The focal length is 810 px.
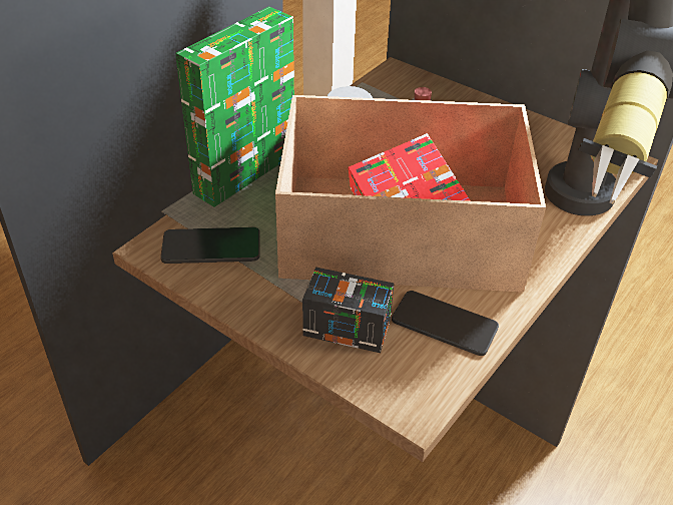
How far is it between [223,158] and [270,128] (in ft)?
0.373

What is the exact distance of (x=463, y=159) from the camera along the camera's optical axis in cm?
140.4

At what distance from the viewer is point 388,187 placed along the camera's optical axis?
4.105 ft

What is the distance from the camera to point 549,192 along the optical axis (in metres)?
1.412

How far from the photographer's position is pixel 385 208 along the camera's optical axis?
45.58 inches

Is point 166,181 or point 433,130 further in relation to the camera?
point 166,181

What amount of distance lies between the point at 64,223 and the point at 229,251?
50.9 centimetres

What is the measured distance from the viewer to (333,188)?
1426 millimetres

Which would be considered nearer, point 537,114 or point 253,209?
point 253,209

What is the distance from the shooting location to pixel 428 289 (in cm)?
125.8

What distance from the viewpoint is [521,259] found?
1.210 m

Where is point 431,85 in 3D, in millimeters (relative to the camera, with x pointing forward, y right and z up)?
(1689, 197, 347)

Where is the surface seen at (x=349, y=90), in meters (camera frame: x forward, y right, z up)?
(1.445, 0.022, 0.289)

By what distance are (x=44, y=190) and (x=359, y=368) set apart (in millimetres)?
773

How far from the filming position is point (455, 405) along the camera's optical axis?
110.0cm

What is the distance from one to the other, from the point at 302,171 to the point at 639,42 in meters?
0.607

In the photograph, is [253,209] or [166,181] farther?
[166,181]

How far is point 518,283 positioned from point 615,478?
1.093 meters

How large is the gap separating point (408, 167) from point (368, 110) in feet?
0.471

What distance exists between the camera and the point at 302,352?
1160mm

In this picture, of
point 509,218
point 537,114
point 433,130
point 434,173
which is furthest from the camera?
point 537,114

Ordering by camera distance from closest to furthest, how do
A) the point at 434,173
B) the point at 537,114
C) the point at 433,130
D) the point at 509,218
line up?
1. the point at 509,218
2. the point at 434,173
3. the point at 433,130
4. the point at 537,114

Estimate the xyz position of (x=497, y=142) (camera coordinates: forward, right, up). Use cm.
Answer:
(137.6, 27.1, 18.5)
